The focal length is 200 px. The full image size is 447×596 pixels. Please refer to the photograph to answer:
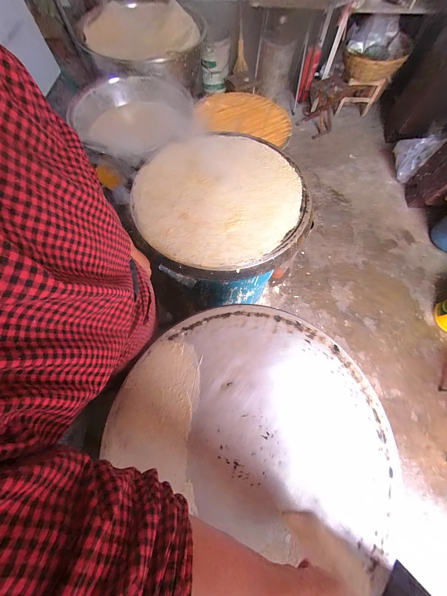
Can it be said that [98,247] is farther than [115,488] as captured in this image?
Yes

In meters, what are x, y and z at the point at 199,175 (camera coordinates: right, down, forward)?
(-0.084, -0.431, 0.706)

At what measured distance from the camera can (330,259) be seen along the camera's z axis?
56.45 inches

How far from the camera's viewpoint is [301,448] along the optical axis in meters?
0.434

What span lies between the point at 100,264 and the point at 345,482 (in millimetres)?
619

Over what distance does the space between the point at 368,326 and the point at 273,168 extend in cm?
113.4

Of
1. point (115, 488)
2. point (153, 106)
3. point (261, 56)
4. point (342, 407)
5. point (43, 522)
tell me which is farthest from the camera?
point (261, 56)

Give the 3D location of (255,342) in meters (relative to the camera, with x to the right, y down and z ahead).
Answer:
(0.082, 0.113, 0.514)

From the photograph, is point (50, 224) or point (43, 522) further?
point (50, 224)

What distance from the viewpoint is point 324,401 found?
18.45 inches

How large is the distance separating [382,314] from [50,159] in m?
1.670

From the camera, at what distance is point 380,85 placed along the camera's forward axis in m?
1.646

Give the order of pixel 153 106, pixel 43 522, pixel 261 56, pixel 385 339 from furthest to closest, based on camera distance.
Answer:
pixel 261 56
pixel 385 339
pixel 153 106
pixel 43 522

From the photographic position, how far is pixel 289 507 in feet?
1.300

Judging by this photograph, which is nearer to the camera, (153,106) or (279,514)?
(279,514)

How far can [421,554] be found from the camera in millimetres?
954

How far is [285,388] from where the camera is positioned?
0.471 metres

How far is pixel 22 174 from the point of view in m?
0.164

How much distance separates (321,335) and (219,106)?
4.714ft

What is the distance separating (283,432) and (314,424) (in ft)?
0.243

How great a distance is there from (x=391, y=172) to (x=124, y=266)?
90.62 inches

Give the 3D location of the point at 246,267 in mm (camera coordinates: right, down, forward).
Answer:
(70, -93, 616)

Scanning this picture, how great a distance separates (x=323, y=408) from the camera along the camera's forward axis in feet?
1.521
